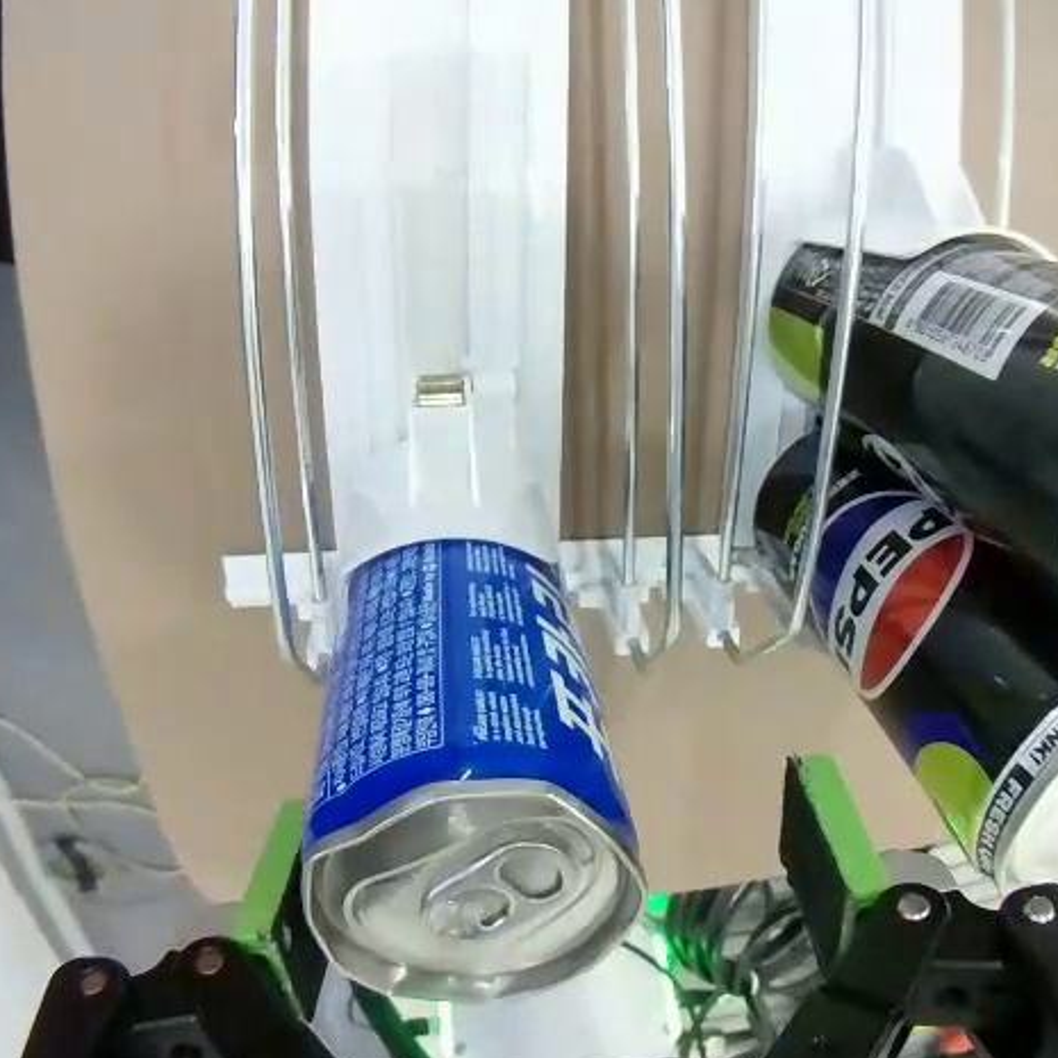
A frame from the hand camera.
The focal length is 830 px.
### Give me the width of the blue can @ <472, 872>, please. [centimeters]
4.5 cm, roughly.

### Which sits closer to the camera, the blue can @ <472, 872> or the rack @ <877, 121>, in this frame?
That's the blue can.

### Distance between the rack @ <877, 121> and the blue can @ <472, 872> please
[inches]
That's roughly 8.3 in.

